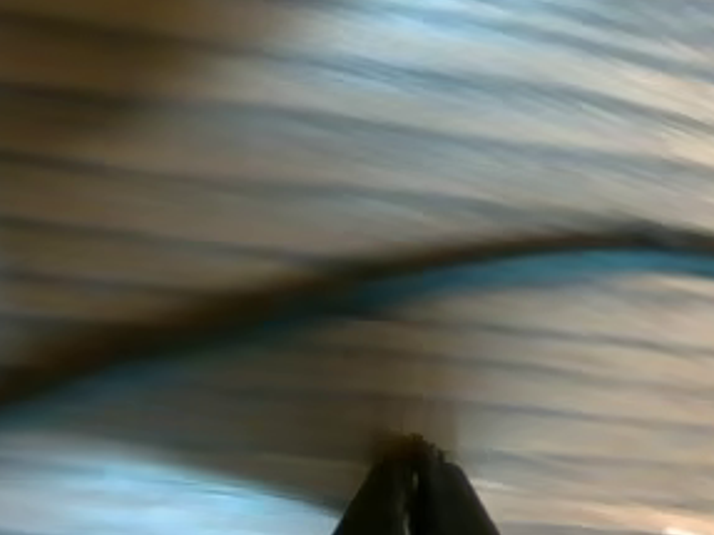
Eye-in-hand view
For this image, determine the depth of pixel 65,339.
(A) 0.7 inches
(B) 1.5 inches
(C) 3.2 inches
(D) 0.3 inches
(C) 3.2 inches
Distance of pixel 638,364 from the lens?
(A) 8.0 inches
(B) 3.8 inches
(B) 3.8 inches
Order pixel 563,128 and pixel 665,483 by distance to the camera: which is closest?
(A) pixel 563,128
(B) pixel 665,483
(A) pixel 563,128
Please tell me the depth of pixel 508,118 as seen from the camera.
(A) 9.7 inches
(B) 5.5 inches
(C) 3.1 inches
(C) 3.1 inches
